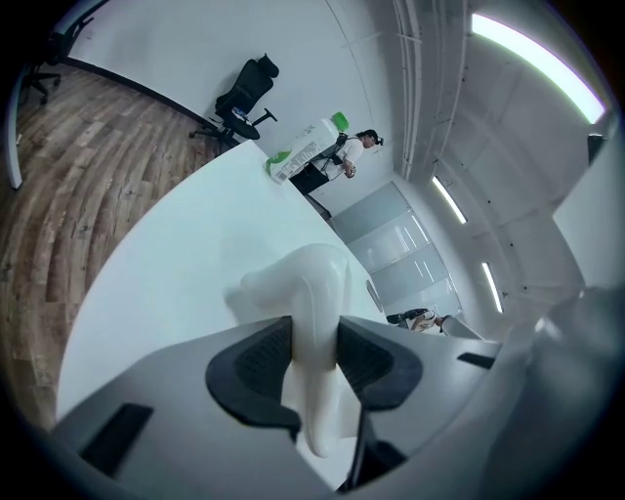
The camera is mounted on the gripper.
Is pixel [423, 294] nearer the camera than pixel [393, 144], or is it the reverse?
It's pixel [393, 144].

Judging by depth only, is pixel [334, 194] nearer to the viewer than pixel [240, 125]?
No.

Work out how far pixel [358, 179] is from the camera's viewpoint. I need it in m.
Looks like 3.84 m.

